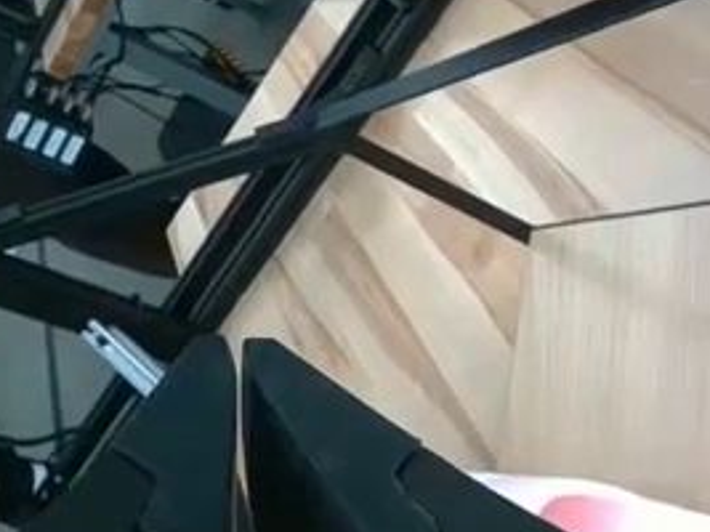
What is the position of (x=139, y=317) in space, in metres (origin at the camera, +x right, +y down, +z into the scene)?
(-0.180, 0.044, 0.710)

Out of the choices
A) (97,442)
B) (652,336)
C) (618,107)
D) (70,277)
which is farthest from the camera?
(97,442)

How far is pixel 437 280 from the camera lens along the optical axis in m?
0.55

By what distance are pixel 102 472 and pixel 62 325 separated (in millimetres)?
644

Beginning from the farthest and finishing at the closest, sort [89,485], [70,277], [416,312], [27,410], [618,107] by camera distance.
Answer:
[27,410] → [70,277] → [416,312] → [618,107] → [89,485]

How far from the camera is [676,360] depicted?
0.37 m

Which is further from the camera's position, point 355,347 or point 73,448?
point 73,448

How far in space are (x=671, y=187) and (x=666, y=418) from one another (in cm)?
13.2

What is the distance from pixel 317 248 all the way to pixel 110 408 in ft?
0.96

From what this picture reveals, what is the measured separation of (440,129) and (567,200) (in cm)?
13.0

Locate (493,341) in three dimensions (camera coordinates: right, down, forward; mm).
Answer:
(72, 41, 502)

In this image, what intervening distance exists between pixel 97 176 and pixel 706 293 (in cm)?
164.0

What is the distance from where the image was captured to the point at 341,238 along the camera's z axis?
2.109ft

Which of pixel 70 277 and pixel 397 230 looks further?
pixel 70 277

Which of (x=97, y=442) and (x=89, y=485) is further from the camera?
(x=97, y=442)

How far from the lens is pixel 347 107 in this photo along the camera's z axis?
1.151ft

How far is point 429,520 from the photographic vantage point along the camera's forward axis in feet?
0.22

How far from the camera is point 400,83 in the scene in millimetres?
325

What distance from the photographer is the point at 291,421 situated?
83 millimetres

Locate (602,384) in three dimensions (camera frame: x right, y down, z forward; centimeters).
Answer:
(9.9, 4.8, 38.8)

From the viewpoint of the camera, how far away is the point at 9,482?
2.598 feet

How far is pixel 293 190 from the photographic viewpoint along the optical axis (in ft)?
2.26

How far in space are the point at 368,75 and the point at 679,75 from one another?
9.53 inches
